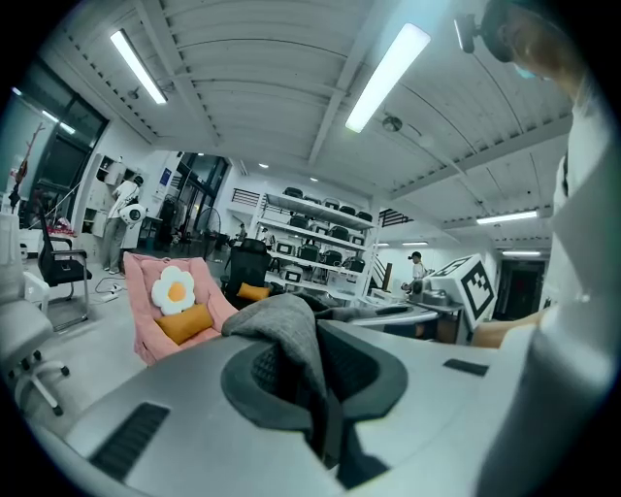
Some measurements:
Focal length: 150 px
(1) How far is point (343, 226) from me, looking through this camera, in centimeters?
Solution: 292
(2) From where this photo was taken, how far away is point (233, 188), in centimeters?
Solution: 766
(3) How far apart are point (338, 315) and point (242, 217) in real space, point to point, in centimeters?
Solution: 959
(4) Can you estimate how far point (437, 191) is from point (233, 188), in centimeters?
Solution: 915
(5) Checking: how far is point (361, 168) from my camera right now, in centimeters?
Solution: 253
